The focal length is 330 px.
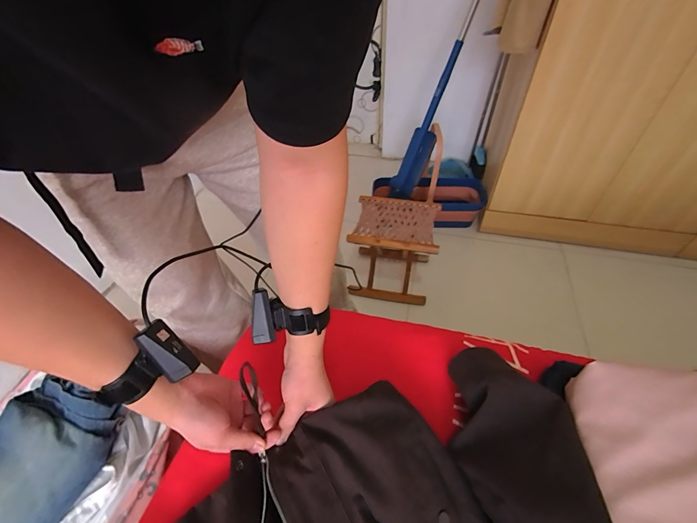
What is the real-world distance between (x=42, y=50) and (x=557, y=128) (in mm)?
1244

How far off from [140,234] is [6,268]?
0.847 ft

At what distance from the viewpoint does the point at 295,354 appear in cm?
43.2

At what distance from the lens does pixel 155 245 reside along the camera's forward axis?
555mm

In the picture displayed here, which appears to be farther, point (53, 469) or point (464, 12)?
point (464, 12)

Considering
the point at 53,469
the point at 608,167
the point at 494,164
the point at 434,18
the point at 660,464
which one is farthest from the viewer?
the point at 494,164

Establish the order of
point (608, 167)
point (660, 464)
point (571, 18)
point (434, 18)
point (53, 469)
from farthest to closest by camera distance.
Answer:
1. point (434, 18)
2. point (608, 167)
3. point (571, 18)
4. point (53, 469)
5. point (660, 464)

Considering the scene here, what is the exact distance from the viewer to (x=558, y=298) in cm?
119.6

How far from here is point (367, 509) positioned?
396 mm

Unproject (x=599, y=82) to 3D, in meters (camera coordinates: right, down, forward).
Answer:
(0.706, -0.503, 0.920)

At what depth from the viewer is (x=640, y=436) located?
0.383 m

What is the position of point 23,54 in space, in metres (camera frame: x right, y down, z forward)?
(-0.188, -0.120, 0.190)

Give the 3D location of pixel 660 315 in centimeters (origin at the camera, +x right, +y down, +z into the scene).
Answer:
(117.7, 20.5, 123.4)

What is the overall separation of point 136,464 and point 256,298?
42.7cm

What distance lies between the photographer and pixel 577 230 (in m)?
1.360

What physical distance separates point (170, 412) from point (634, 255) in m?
1.722

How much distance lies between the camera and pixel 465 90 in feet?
5.004

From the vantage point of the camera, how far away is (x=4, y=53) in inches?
7.23

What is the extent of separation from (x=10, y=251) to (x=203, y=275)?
385 mm

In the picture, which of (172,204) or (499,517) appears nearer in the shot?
(499,517)

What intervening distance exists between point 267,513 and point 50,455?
15.23 inches

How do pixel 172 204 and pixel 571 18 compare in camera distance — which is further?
pixel 571 18

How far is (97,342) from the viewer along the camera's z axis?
0.335 metres
